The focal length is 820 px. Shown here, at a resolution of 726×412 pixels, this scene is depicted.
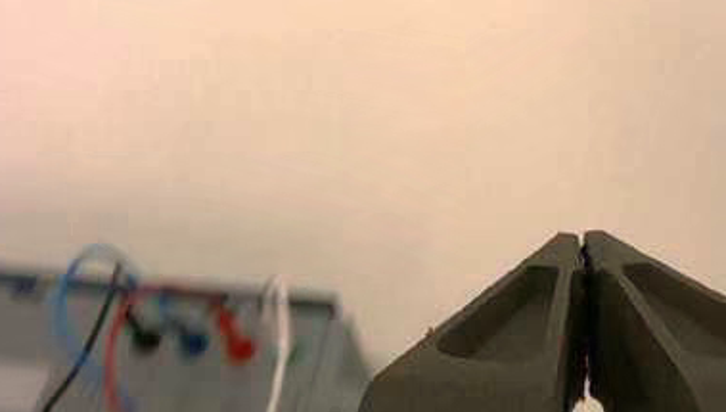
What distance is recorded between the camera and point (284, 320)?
416 mm

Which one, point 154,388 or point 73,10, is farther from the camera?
point 73,10

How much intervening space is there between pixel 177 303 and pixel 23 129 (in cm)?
27.7

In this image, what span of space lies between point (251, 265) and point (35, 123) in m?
0.216

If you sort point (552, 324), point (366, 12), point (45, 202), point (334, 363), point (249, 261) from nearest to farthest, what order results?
point (552, 324) → point (334, 363) → point (249, 261) → point (45, 202) → point (366, 12)

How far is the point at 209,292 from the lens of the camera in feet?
1.441

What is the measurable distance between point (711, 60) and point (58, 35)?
51.6cm

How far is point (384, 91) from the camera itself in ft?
2.012

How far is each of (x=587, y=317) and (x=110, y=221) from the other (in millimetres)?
501

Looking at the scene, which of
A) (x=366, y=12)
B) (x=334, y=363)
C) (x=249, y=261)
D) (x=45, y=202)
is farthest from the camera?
(x=366, y=12)

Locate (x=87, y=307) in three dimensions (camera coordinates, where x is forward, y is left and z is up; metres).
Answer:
(0.446, 0.131, -0.048)

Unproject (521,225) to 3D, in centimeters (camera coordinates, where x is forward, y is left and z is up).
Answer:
(52.9, -10.5, -1.3)

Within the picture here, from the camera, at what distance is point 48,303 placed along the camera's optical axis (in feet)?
1.478

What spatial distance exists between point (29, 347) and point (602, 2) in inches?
18.07

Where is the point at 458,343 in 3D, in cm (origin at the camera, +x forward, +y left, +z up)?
(9.3, -1.1, -1.5)

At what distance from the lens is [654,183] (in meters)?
0.528

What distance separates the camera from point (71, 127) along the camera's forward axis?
64.0cm

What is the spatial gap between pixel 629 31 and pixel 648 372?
569 mm

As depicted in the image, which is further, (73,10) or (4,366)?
(73,10)

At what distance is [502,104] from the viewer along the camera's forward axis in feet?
1.932

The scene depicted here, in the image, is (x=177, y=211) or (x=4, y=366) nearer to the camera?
(x=4, y=366)

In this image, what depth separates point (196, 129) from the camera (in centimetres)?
62.0

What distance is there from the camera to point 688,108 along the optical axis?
21.94 inches
